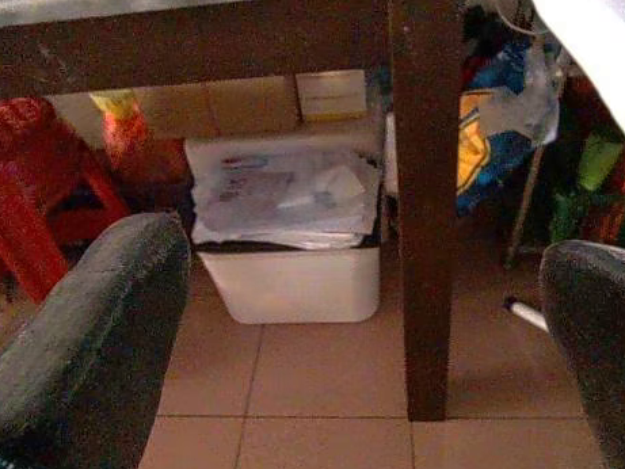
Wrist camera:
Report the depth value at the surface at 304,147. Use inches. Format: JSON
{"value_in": 41.1}
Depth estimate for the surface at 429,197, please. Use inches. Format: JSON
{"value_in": 22.5}
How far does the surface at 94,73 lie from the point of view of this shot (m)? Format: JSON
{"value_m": 0.515}
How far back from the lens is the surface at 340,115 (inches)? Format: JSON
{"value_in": 42.1}
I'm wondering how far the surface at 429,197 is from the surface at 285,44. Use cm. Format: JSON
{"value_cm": 21.7}
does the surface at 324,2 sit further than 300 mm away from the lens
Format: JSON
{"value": true}
